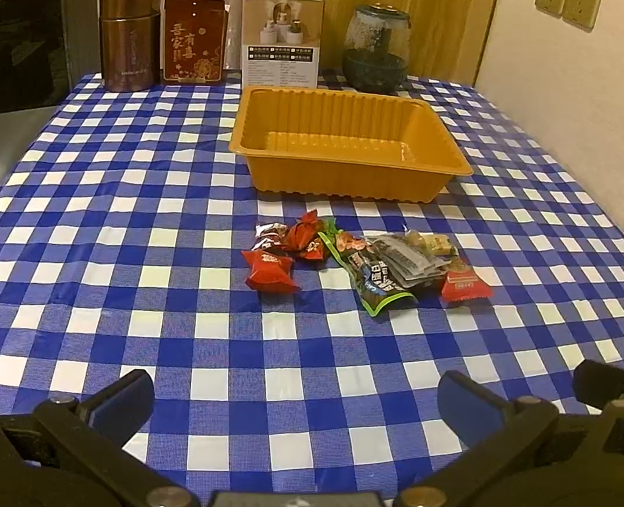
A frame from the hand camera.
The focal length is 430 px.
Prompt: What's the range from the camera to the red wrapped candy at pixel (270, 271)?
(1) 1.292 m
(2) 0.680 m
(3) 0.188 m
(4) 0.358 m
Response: (4)

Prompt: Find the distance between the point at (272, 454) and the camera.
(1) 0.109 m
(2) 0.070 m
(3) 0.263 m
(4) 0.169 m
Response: (3)

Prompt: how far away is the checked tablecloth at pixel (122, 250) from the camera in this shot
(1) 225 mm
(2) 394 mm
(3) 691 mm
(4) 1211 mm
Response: (2)

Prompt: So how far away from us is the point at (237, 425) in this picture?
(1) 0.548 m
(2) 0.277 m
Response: (2)

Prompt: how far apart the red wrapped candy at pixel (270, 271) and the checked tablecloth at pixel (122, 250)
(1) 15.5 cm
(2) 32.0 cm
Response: (1)

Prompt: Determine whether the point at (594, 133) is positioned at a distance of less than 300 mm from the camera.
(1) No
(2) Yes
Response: (1)

